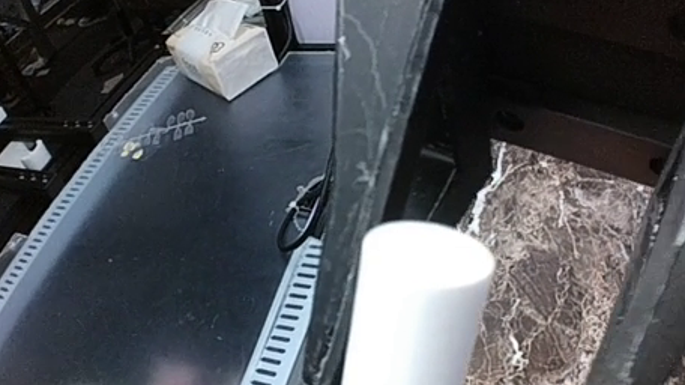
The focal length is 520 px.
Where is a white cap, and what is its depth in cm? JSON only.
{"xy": [424, 271], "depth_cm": 5.4}
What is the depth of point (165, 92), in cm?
70.9
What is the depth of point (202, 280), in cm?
46.9
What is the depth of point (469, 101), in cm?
10.0
